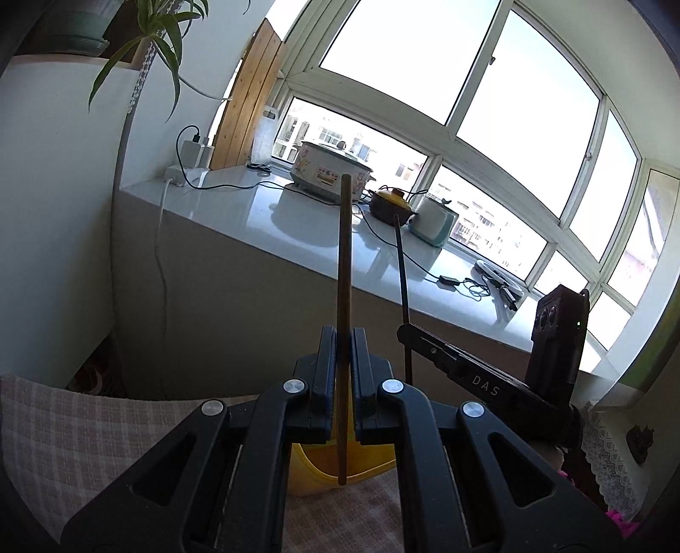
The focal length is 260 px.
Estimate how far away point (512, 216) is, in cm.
109.8
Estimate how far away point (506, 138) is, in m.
0.92
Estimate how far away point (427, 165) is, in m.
1.00
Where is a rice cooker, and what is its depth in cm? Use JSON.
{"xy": [319, 166], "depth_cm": 73.2}
